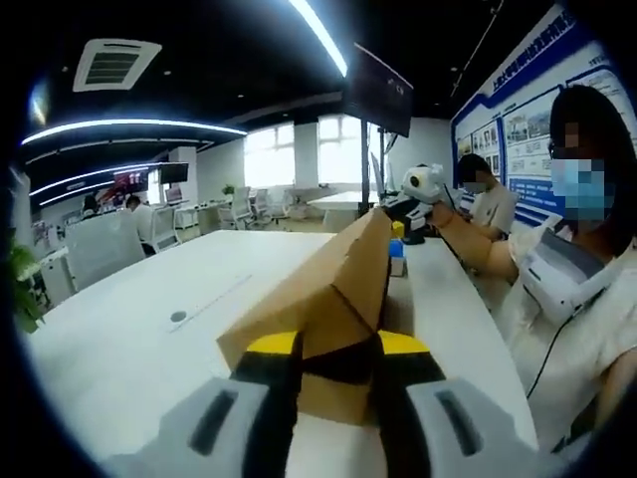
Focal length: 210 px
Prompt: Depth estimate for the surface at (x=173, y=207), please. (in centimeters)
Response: I'd estimate 203.3 centimeters.

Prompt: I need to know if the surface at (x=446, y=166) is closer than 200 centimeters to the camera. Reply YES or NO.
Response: NO

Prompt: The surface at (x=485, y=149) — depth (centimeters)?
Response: About 215.3 centimeters from the camera.

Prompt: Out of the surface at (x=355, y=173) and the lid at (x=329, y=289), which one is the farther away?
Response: The surface at (x=355, y=173), by depth.

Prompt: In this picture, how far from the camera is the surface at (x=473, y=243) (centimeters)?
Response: It's roughly 43.5 centimeters from the lens.

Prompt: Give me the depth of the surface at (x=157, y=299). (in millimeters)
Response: 363 millimeters, roughly.

